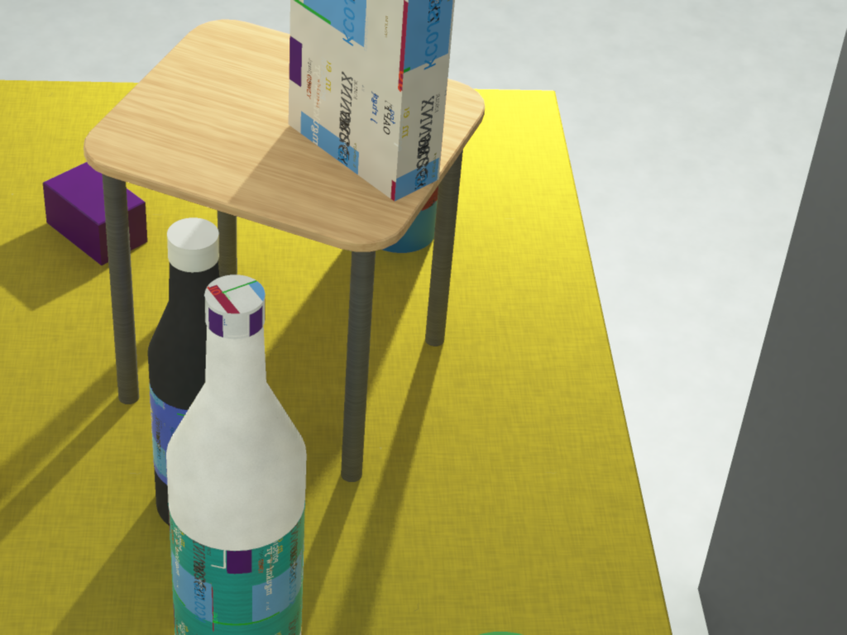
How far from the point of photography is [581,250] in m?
1.381

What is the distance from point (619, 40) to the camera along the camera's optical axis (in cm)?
299.0

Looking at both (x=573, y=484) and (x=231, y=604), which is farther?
(x=573, y=484)

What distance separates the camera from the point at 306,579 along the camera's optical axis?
43.52 inches

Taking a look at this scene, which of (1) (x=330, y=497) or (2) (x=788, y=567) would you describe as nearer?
(1) (x=330, y=497)

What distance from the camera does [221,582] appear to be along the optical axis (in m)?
0.942

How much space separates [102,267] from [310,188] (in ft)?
1.069

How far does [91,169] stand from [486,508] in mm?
437

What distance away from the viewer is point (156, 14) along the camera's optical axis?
2.956m

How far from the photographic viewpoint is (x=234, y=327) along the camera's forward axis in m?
0.848

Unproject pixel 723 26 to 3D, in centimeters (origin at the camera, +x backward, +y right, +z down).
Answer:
(-304.9, 53.6, -52.0)

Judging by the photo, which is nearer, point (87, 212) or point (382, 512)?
point (382, 512)

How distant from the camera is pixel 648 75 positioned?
114.64 inches

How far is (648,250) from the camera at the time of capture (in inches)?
100.39

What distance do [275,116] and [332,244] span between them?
0.427ft

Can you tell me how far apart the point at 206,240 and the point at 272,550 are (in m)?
0.188

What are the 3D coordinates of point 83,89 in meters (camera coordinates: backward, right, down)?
(-1.506, -0.301, -0.201)

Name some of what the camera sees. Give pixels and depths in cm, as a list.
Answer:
- block (86,212): 131.0 cm
